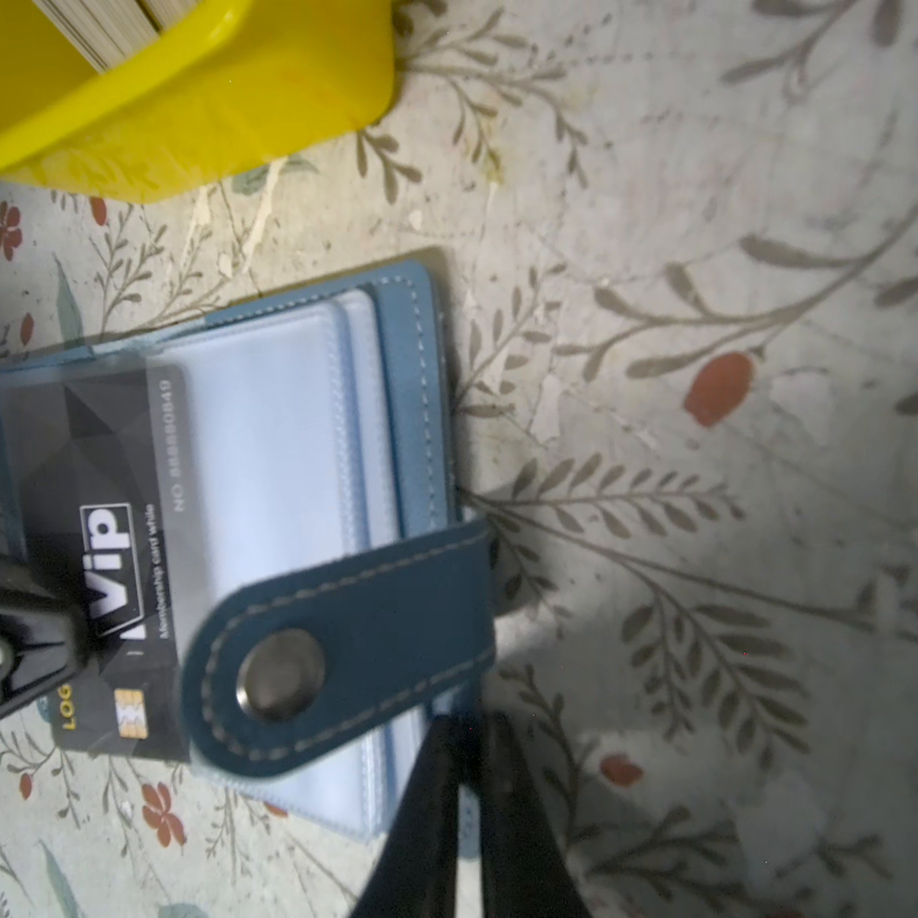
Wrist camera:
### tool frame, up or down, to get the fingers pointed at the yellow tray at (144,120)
up

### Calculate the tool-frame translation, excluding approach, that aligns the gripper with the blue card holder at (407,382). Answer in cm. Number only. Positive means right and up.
[-1.3, 5.7]

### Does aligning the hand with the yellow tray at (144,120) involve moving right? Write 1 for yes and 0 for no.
0

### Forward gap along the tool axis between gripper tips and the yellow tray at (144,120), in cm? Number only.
2.9

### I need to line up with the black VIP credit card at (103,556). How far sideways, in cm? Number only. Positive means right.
-8.5

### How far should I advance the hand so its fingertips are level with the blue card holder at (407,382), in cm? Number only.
2.4

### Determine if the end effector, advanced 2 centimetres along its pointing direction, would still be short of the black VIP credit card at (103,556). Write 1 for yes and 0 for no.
1

